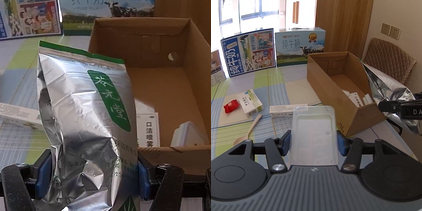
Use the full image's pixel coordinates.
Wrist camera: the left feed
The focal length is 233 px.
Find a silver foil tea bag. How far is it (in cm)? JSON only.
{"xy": [89, 129], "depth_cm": 11.6}
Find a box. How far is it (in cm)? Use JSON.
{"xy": [201, 148], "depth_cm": 21.7}
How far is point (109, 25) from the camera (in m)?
0.47
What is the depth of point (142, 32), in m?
0.48
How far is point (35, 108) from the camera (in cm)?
47.0
